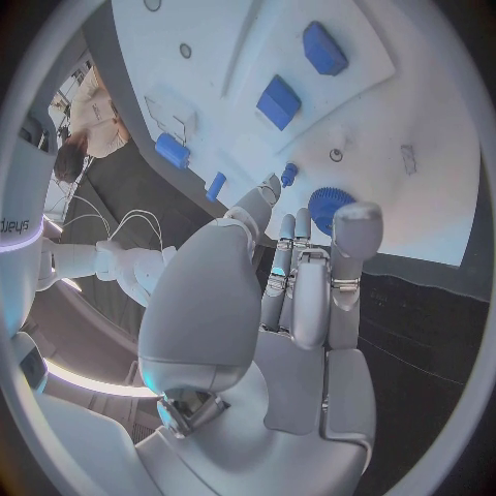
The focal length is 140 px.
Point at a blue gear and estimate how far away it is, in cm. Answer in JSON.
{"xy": [330, 205], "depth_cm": 11.5}
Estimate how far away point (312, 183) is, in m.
0.125
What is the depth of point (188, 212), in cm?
120.6
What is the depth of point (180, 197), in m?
1.205
